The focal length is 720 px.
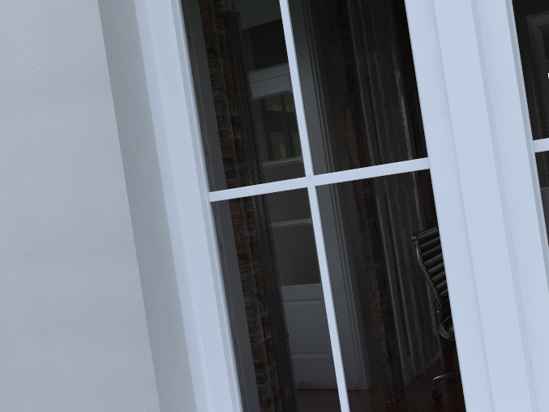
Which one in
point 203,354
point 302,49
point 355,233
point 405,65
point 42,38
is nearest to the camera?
point 203,354

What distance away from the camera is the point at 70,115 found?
79.0 inches

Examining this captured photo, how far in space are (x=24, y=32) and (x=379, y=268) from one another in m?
2.90

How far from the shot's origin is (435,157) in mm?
1388

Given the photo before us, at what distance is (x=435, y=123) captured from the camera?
54.4 inches

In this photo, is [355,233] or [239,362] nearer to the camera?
[239,362]

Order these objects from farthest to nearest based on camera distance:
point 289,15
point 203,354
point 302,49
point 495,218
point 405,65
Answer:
point 405,65 → point 302,49 → point 203,354 → point 289,15 → point 495,218

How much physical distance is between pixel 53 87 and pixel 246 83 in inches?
60.6

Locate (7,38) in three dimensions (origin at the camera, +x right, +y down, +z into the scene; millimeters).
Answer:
(-779, -489, 2101)

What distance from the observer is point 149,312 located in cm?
161

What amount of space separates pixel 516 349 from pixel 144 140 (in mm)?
919

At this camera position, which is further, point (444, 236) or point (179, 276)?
point (179, 276)

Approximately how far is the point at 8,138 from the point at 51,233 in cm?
32

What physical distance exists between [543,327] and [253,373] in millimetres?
2119

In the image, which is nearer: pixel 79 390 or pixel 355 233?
pixel 79 390

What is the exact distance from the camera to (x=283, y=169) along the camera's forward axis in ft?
16.4

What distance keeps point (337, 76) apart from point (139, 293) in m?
2.78

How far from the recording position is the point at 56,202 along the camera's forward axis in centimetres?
206

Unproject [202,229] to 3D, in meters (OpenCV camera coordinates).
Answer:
(-0.17, 0.05, 1.67)

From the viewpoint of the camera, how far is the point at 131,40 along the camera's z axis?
167 cm

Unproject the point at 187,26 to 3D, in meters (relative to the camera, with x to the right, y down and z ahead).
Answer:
(-0.38, -0.80, 3.18)

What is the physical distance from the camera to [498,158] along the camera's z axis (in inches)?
52.2

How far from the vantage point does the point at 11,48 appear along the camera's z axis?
210 centimetres
